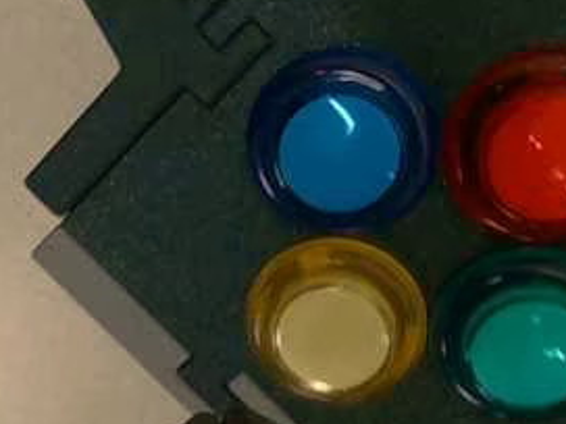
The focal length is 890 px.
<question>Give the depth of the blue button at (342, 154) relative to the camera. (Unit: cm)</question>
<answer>roughly 15.2 centimetres</answer>
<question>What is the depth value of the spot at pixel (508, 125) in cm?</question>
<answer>roughly 14.7 centimetres</answer>
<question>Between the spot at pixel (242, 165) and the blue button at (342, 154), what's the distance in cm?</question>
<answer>roughly 2.0 centimetres</answer>
